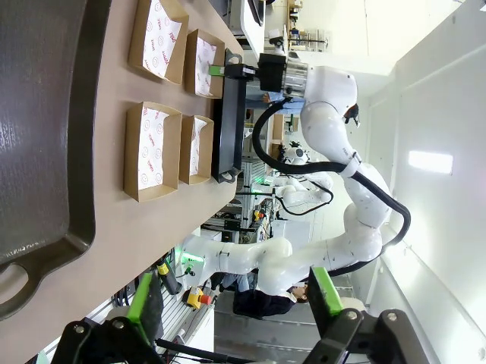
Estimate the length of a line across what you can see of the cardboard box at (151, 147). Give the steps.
True span ≈ 15.5 cm
Edge pixels: (149, 199), (154, 103)
Apparent span = √((154 - 149)² + (199 - 103)²) = 96 px
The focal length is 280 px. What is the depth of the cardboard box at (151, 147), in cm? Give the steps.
Distance from the camera = focal length · true span / apparent span = 280 · 15.5 / 96 = 45.2 cm
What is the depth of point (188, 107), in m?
0.571
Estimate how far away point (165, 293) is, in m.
0.834
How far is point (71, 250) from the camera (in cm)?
25.2
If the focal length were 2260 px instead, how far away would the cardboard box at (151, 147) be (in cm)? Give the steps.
Distance from the camera = focal length · true span / apparent span = 2260 · 15.5 / 96 = 364.9 cm
